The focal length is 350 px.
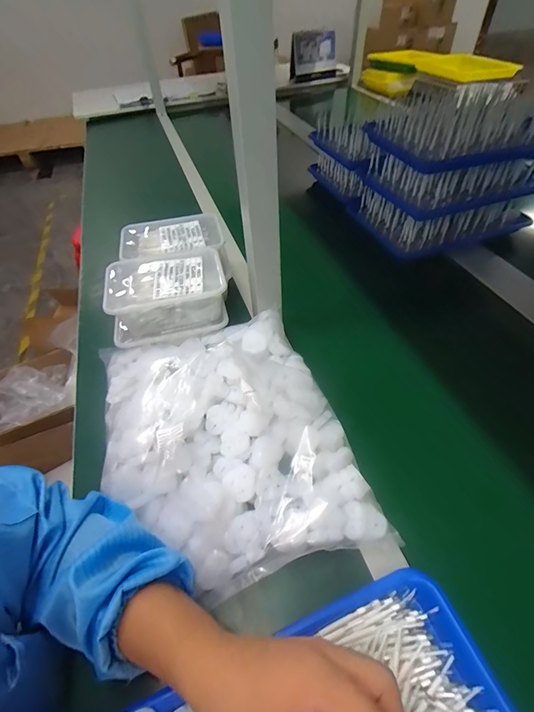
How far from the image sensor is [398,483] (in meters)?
0.746

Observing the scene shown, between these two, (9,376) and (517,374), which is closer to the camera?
(517,374)

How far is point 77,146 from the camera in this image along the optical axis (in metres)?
2.009

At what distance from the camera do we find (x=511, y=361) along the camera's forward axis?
683 mm

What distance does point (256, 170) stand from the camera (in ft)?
1.324

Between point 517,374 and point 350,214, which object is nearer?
point 517,374

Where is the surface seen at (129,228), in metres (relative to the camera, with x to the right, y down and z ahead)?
(-0.233, -0.215, 0.594)

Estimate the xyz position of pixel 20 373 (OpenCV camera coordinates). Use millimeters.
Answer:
(-561, 40, 800)

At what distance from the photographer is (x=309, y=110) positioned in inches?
68.48

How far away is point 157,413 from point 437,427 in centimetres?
58.5

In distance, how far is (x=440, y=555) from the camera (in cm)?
67.8

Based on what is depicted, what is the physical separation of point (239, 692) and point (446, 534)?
594 millimetres

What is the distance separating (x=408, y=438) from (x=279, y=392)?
1.388 ft

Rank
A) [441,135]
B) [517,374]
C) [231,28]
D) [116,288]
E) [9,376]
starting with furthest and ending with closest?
[9,376] → [517,374] → [441,135] → [116,288] → [231,28]

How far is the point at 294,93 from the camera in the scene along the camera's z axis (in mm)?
1642

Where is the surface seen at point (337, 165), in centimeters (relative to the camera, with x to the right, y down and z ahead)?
(18.0, -48.7, 89.8)

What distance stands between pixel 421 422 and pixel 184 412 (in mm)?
539

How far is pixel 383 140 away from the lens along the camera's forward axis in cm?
72.4

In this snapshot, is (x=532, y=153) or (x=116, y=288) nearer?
(x=116, y=288)

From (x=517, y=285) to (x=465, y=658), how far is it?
0.643 meters

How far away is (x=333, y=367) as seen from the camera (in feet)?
2.420

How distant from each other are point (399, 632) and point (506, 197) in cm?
76.9

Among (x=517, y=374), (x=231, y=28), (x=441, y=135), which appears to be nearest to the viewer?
(x=231, y=28)
